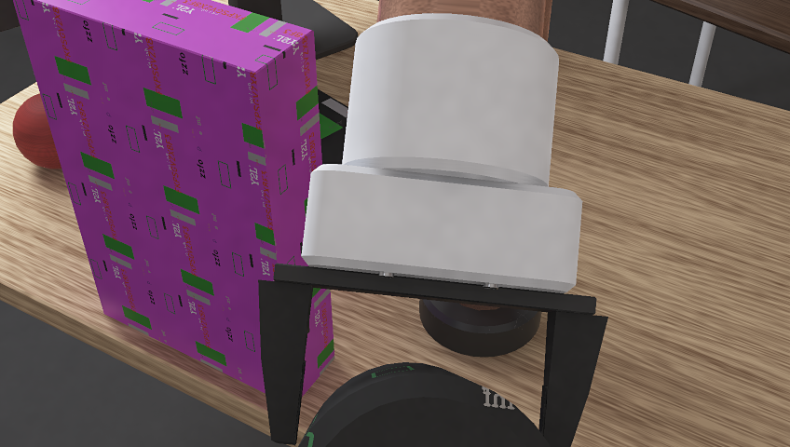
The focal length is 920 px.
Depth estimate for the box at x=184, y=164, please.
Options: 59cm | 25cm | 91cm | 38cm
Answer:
59cm
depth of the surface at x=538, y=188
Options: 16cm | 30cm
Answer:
30cm
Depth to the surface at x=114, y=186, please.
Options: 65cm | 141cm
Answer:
65cm
